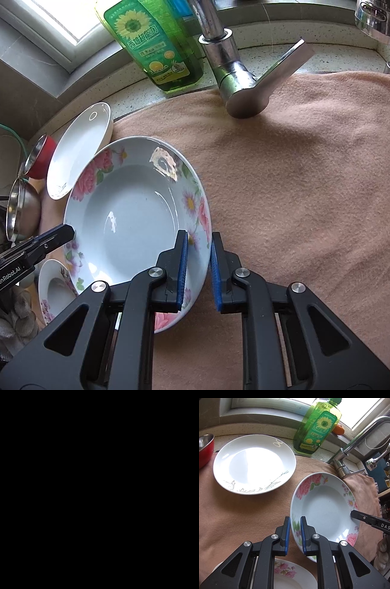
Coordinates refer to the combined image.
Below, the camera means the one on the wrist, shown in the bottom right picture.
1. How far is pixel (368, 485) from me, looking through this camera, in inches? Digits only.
14.2
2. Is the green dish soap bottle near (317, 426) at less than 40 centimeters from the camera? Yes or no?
yes
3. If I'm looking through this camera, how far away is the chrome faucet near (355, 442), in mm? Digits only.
187
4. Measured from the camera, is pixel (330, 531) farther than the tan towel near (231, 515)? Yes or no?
yes
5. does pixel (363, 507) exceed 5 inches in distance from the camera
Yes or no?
yes
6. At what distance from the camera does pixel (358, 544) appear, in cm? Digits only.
20.6
